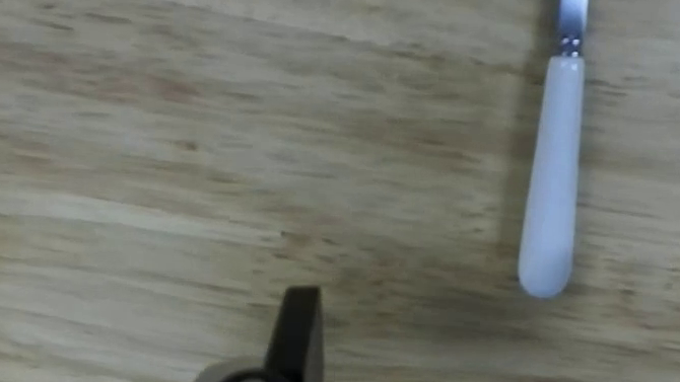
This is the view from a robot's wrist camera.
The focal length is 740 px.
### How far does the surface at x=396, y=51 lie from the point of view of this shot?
179 mm

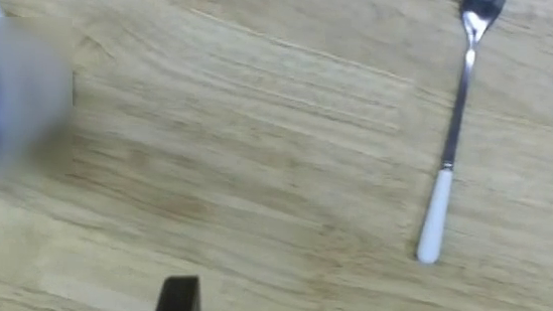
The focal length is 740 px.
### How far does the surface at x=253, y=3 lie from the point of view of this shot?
445 mm

